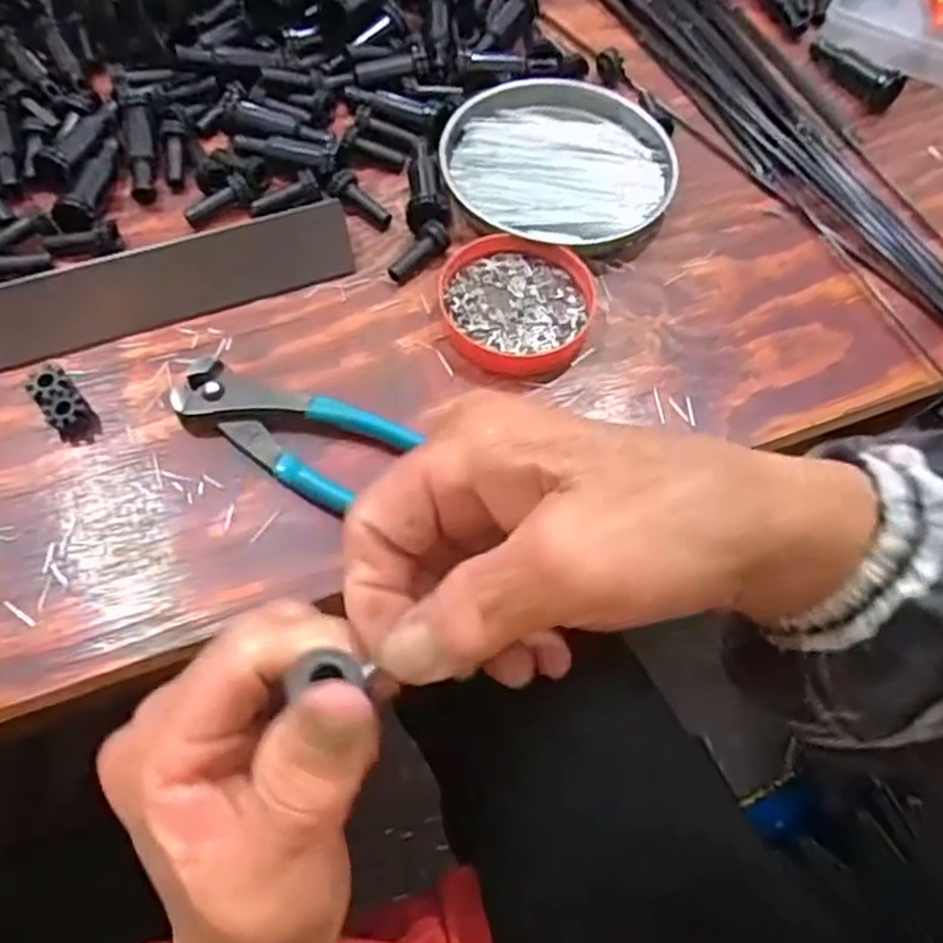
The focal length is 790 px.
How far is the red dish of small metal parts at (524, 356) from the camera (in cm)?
41.2
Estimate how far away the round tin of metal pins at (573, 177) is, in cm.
46.0
